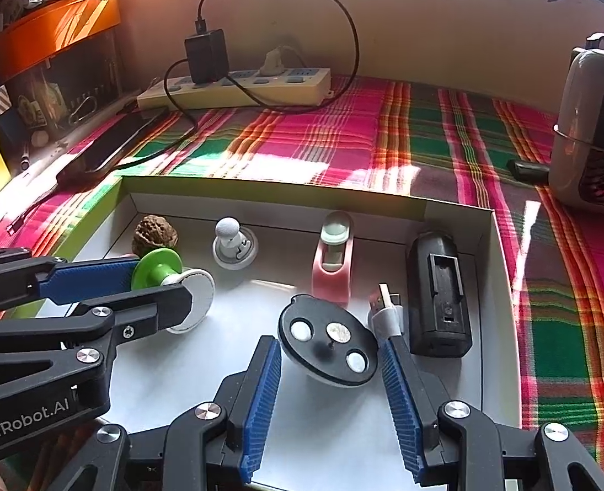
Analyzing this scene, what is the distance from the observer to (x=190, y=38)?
0.349m

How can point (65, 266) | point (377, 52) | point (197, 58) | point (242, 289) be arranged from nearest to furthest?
point (65, 266)
point (242, 289)
point (197, 58)
point (377, 52)

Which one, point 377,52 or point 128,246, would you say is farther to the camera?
point 377,52

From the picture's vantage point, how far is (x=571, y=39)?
0.277 m

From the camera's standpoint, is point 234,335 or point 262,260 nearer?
point 234,335

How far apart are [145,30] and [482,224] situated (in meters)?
0.591

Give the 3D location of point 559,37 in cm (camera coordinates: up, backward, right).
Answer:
(28.1, -28.4, 32.6)

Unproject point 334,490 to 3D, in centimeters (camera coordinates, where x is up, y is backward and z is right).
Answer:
(-9.5, -10.7, 1.1)

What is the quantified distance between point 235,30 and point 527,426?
1.823 feet

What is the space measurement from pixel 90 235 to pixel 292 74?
11.84 inches

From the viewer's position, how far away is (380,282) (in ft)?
0.579

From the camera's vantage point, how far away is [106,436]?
62 millimetres

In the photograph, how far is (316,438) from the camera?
124 mm

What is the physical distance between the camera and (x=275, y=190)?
19.2cm

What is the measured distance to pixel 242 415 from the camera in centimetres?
7.3

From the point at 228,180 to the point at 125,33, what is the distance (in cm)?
50.9

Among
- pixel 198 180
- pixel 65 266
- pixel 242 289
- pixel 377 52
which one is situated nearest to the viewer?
pixel 65 266

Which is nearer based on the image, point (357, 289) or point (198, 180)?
point (357, 289)

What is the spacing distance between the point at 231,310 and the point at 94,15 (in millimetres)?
516

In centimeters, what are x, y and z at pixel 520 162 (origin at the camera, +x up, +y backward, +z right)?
(7.6, -24.8, 19.0)

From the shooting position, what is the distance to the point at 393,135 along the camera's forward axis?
0.300 m

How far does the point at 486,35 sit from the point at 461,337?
0.412 metres

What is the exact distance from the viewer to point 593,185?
0.183m
